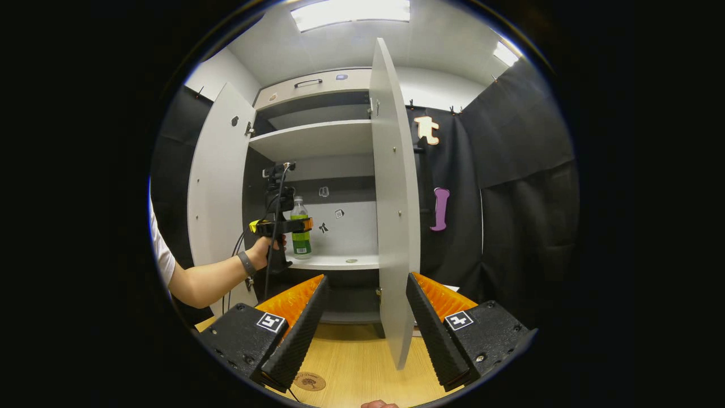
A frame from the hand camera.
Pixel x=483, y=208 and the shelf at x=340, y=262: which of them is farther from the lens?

Pixel x=483, y=208.

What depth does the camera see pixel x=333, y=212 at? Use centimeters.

73.4 cm.

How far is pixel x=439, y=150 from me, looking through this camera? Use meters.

0.950 m.

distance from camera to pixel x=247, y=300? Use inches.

17.6 in.

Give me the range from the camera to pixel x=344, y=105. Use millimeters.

513 mm.

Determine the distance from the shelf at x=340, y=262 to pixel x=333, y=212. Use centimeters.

30.6 cm.

